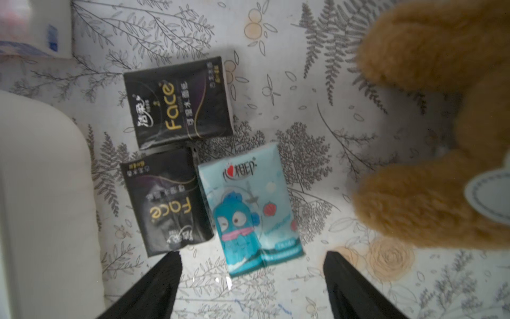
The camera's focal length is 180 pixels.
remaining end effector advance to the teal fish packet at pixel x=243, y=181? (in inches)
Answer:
1.3 in
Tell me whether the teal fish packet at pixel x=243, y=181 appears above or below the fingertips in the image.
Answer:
above
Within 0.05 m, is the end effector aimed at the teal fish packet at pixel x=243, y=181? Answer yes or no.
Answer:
yes
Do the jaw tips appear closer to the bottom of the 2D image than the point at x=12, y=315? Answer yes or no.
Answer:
no
